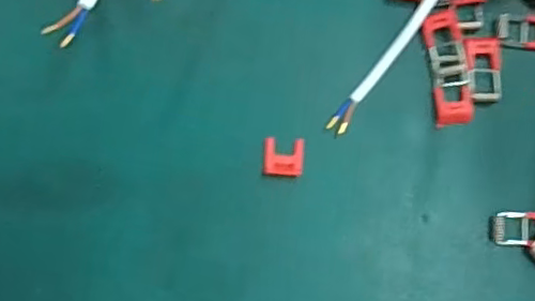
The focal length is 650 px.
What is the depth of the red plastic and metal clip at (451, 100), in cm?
34.4
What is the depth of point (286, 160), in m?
0.327
